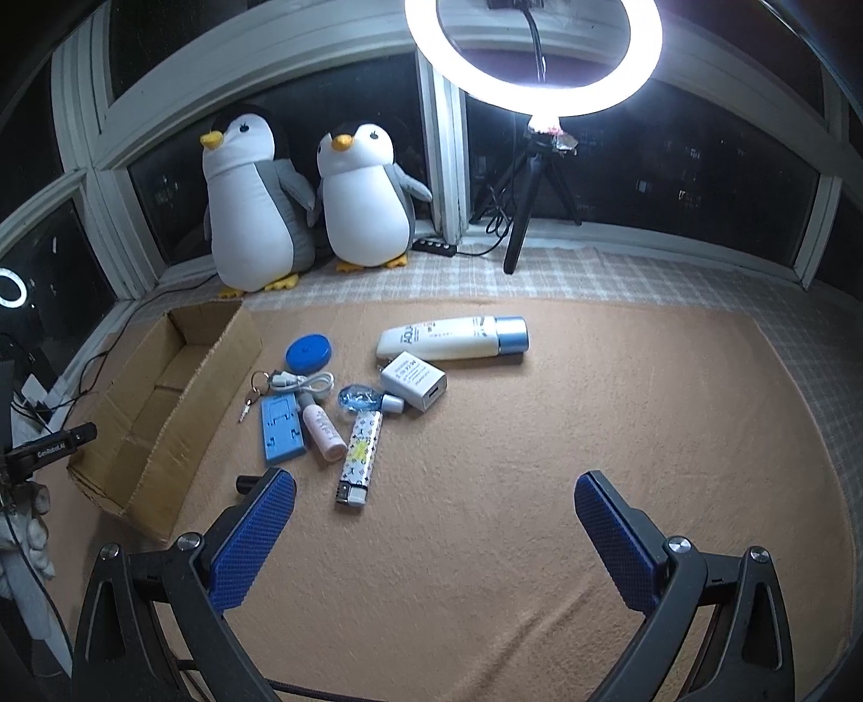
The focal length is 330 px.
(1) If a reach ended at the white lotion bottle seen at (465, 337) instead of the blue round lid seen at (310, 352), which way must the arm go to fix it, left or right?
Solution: left
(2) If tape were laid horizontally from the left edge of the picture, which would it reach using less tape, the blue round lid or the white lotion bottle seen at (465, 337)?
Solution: the blue round lid
